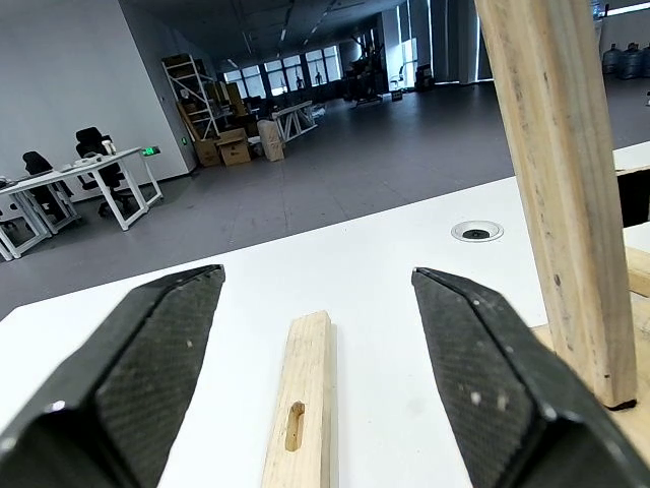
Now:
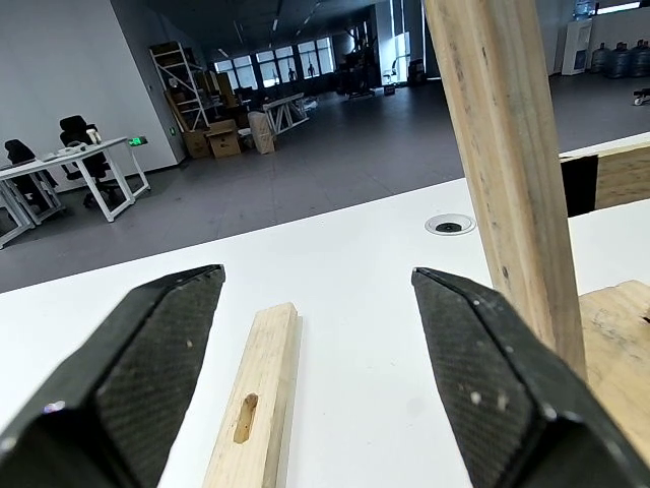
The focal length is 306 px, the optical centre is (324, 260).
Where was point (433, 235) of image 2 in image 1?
[460, 242]
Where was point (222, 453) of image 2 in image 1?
[276, 461]
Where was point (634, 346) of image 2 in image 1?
out of view
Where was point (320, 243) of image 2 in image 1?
[345, 251]
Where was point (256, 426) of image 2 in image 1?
[307, 434]
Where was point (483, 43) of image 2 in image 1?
[545, 69]
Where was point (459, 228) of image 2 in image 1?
[487, 234]
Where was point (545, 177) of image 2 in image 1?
[602, 191]
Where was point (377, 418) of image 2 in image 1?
[422, 425]
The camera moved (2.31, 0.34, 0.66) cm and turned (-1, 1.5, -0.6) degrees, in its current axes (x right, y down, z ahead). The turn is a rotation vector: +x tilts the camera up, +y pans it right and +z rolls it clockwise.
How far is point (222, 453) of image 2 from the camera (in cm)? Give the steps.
In image 1: (276, 461)
Lens distortion: small
Corrected for the turn = (276, 461) rotated by (1, -1.5, 0.6) degrees = (266, 454)
Shift in x = 266 - 222 = 44 px
Pixels from centre = 266 - 324 = -58 px
Depth = (focal length * move right - pixels from centre * move ahead) / shift = (306 * 2.31 - (-58) * 0.66) / 44 = (706.86 - (-38.28)) / 44 = 745.14 / 44 = 16.9 cm
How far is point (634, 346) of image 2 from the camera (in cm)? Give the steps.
In image 1: out of view, so can't triangulate
Estimated depth ≈ 18.1 cm
